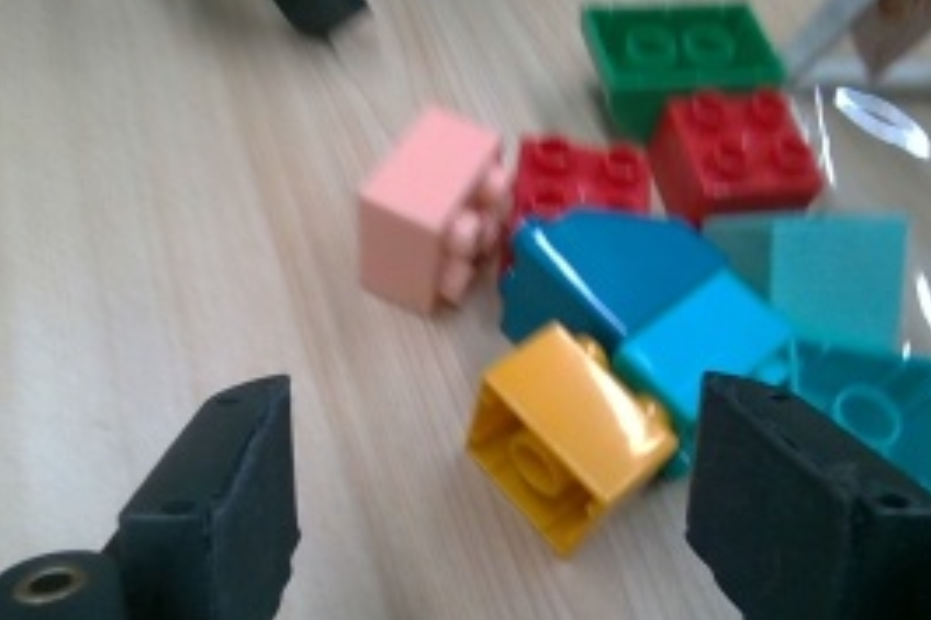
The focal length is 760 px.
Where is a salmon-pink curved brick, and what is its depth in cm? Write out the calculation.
Pixel: (432, 194)
Opposite edges: (387, 299), (475, 124)
Span in pixels = sqrt((475 - 387)^2 + (299 - 124)^2) = 196 px
Actual span: about 4.3 cm
Distance from the camera = focal length * actual span / span in pixels = 760 * 4.3 / 196 = 16.7 cm
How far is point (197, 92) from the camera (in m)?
0.208
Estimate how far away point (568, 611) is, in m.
0.148
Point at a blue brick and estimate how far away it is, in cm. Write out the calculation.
Pixel: (607, 264)
Opposite edges: (510, 271), (687, 290)
Span in pixels = sqrt((687 - 510)^2 + (290 - 271)^2) = 178 px
Actual span: about 3.5 cm
Distance from the camera = focal length * actual span / span in pixels = 760 * 3.5 / 178 = 14.9 cm
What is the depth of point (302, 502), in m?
0.155
